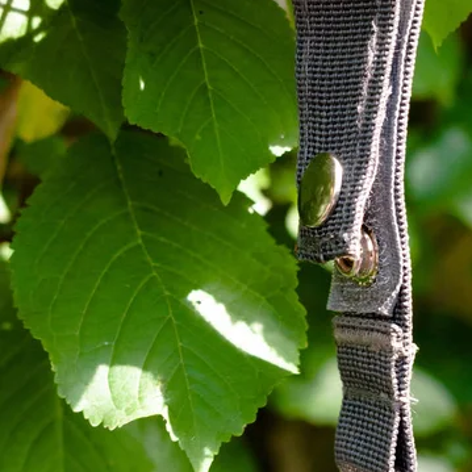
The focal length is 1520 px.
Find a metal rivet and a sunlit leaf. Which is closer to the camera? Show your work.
Metal rivet: at (320, 189), depth ≈ 26.8 cm
Sunlit leaf: at (154, 293), depth ≈ 30.1 cm
Compare the depths: 26.8 < 30.1
Closer to the camera: metal rivet
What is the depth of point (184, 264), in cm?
30.6
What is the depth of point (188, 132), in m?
0.29
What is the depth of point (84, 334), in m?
0.30
